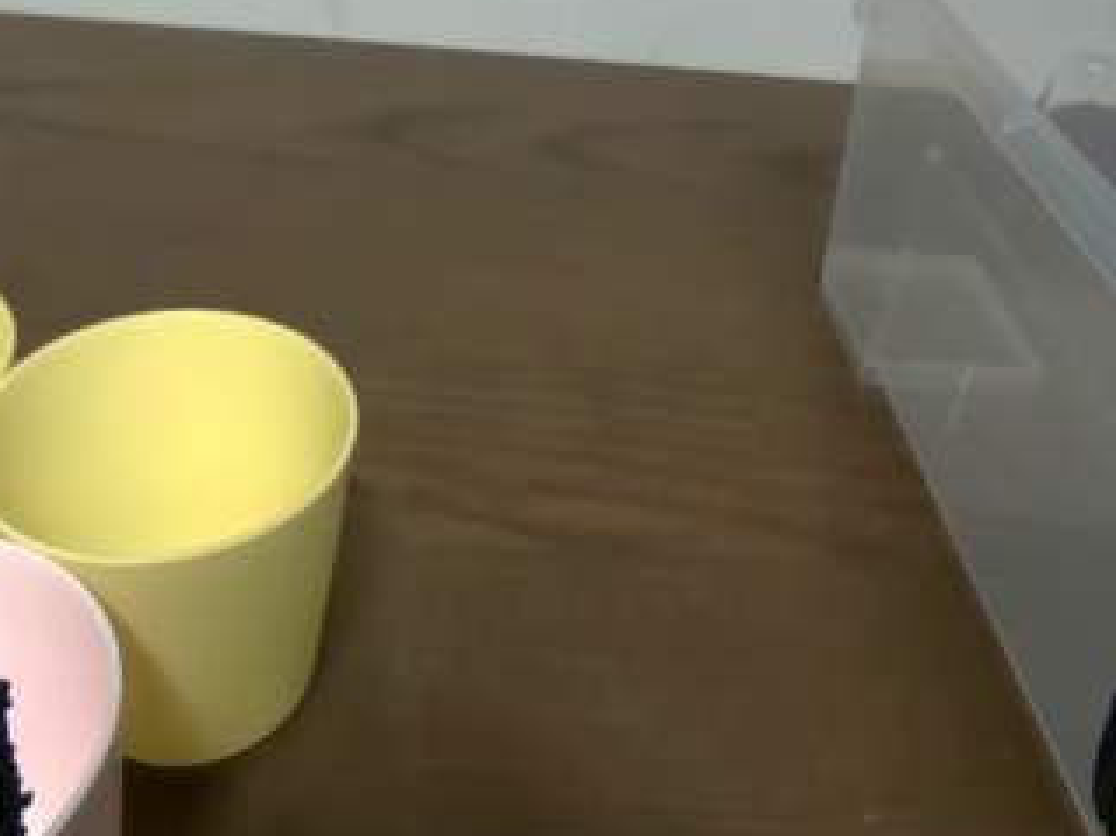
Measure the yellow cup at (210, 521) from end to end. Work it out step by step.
True span ≈ 9.5 cm
Edge pixels: (94, 327), (306, 681)
Span in pixels = √((306 - 94)² + (681 - 327)²) = 413 px
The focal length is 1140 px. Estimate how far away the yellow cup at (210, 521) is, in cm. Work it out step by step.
Distance from the camera = focal length · true span / span in pixels = 1140 · 9.5 / 413 = 26.2 cm
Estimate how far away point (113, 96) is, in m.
0.525
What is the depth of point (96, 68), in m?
0.545
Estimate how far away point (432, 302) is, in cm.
42.2
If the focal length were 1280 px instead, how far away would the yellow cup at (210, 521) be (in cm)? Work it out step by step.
Distance from the camera = focal length · true span / span in pixels = 1280 · 9.5 / 413 = 29.4 cm
